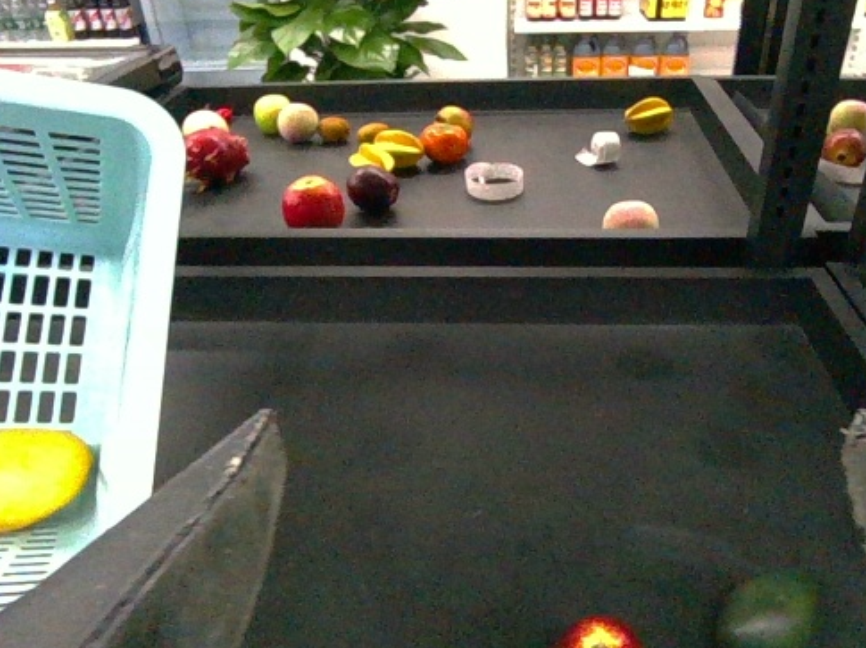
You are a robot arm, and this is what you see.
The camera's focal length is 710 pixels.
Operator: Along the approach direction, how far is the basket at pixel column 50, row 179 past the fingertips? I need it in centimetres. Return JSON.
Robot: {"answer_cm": 32.9}
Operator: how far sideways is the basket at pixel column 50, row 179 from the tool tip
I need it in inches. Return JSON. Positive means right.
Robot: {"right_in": -11.1}
